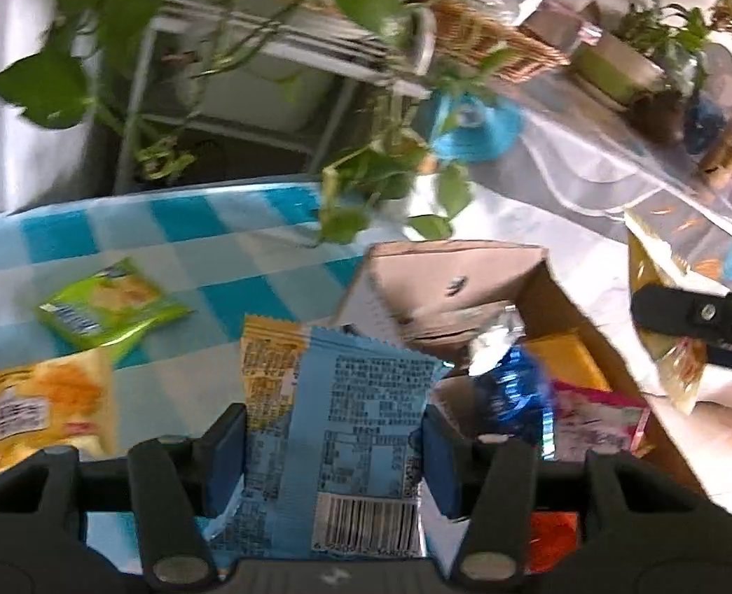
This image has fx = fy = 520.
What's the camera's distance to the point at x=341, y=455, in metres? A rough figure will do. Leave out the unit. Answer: 0.13
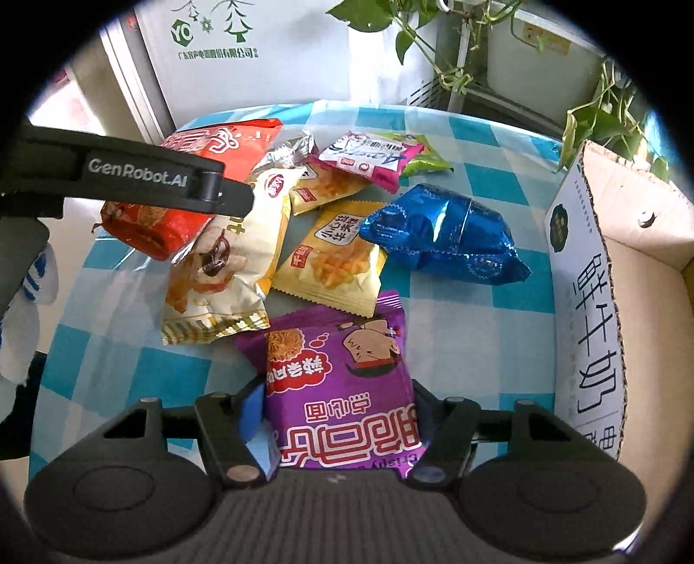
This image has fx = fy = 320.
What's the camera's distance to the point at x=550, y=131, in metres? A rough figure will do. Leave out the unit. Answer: 0.43
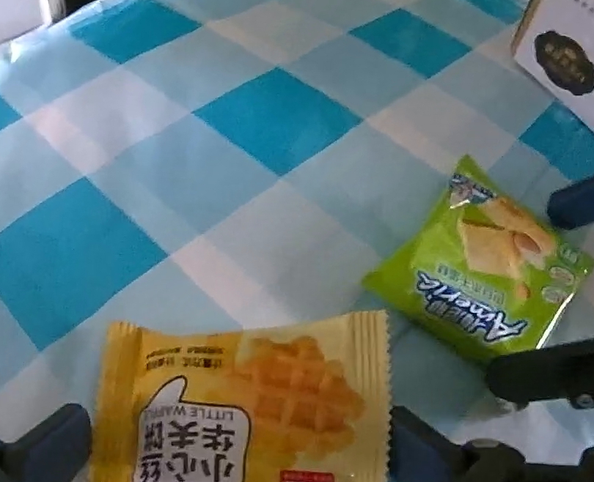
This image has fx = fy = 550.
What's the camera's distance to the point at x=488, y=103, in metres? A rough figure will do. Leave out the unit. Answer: 0.27
